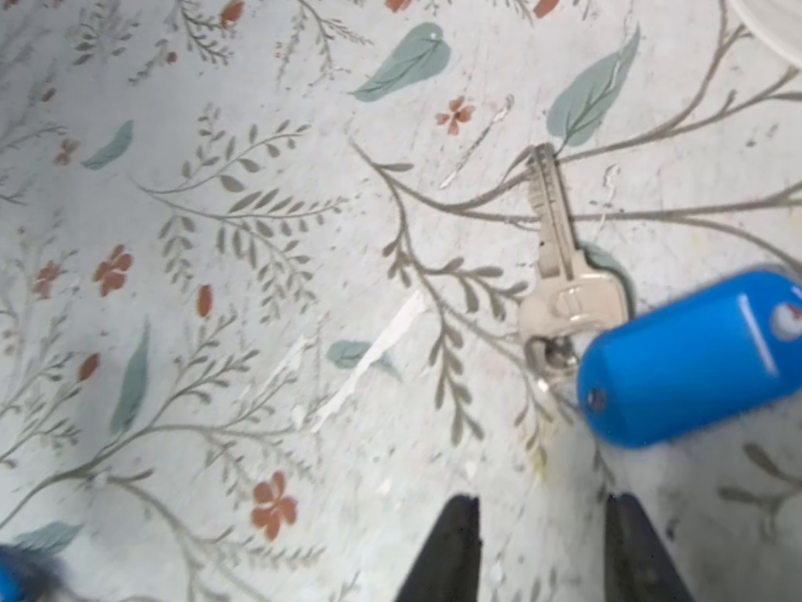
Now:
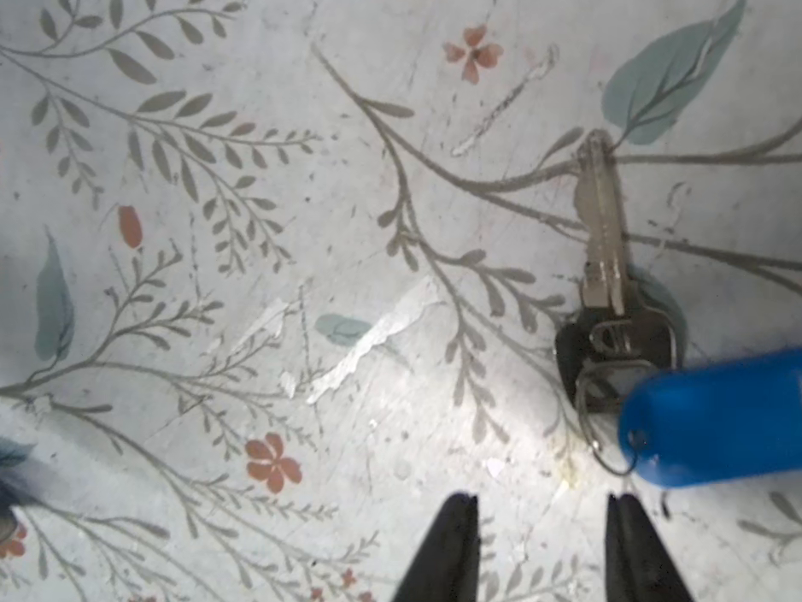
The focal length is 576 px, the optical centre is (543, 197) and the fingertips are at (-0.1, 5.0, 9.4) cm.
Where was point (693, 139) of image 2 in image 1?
[616, 132]
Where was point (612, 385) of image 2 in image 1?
[570, 349]
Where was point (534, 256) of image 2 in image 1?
[501, 252]
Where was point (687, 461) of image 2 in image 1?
[648, 415]
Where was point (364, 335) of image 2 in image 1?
[364, 354]
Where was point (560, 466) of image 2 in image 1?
[532, 456]
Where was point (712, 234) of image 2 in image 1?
[643, 200]
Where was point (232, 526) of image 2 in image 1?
[226, 589]
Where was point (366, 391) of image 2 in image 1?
[362, 409]
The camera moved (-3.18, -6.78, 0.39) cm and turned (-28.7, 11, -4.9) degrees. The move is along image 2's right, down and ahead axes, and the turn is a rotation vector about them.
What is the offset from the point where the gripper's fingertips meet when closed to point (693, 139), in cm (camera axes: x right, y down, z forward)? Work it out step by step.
In image 1: (616, 132)
Lens distortion: small
With the camera's turn undone = (616, 132) rotated by (28.7, -11, 4.9) degrees = (527, -204)
Parallax in y = -204 - 139 = -343 px
Pixels from centre = -204 - 197 = -401 px
Depth = (focal length * move down - pixels from centre * move ahead) / parallax = (576 * (-6.78) - (-401) * 0.39) / (-343) = (-3905.28 - (-156.39)) / (-343) = -3748.89 / (-343) = 10.9 cm
Right of the camera = (x - centre x) * depth / focal length = (693 - 543) * 10.9 / 576 = 2.8 cm
Down from the camera = (y - centre y) * depth / focal length = (139 - 197) * 10.9 / 576 = -1.1 cm
Offset = (right, down, depth) - fingertips = (2.8, -1.1, 10.9) - (-0.1, 5.0, 9.4) = (2.9, -6.1, 1.5) cm
Between the fingers? no
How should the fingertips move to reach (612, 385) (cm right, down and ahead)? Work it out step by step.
In image 1: (570, 349)
Lens distortion: small
With the camera's turn undone = (570, 349) rotated by (28.7, -11, 4.9) degrees = (456, 51)
Parallax in y = 51 - 385 = -334 px
Pixels from centre = 51 - 197 = -146 px
Depth = (focal length * move down - pixels from centre * move ahead) / parallax = (576 * (-6.78) - (-146) * 0.39) / (-334) = (-3905.28 - (-56.94)) / (-334) = -3848.34 / (-334) = 11.5 cm
Right of the camera ≈ 1.4 cm
Down from the camera ≈ 3.5 cm
Offset = (right, down, depth) - fingertips = (1.4, 3.5, 11.5) - (-0.1, 5.0, 9.4) = (1.5, -1.5, 2.1) cm
Between the fingers? no
